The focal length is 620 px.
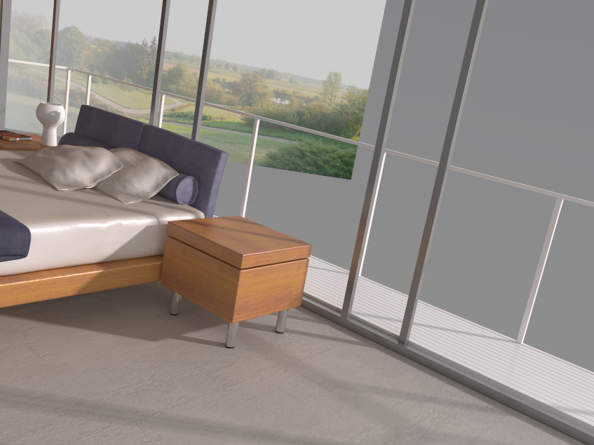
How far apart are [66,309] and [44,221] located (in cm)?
61

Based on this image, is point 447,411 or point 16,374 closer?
point 16,374

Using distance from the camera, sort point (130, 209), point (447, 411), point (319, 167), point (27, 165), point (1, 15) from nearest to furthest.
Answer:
point (447, 411) → point (130, 209) → point (27, 165) → point (1, 15) → point (319, 167)

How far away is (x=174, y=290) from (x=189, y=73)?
20.8 metres

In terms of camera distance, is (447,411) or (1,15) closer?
(447,411)

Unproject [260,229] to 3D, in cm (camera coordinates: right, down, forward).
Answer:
(-22, 4, 377)

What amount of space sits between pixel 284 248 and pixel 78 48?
70.4 ft

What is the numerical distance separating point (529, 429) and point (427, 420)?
21.4 inches

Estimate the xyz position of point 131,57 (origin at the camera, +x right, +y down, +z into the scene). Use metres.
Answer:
(-5.96, -5.97, 22.83)

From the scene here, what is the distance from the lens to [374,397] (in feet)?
10.3

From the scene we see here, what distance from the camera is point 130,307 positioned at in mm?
3732

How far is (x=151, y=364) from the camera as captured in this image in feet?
10.2

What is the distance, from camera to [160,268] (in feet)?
12.1

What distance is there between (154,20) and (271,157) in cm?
648

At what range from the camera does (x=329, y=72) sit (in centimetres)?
2403

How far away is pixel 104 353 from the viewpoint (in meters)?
3.13

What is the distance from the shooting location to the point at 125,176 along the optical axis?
13.1ft

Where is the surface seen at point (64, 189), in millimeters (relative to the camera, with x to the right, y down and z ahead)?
(-1414, -199, 3845)

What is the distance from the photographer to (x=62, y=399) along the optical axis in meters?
2.68

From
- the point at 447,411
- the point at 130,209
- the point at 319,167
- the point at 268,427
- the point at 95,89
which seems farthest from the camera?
the point at 319,167

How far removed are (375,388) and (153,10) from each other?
71.4 feet

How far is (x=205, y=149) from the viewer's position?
13.4 feet

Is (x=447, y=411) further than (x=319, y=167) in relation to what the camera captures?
No
